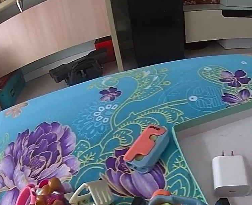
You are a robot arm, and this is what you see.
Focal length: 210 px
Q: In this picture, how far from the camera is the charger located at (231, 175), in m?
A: 0.190 m
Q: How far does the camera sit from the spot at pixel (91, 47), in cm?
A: 157.7 cm
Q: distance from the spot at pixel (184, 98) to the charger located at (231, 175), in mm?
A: 182 mm
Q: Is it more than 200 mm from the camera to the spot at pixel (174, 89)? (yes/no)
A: Yes
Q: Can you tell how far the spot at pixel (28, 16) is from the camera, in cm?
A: 125.8 cm
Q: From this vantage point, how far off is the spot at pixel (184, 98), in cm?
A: 35.1 cm
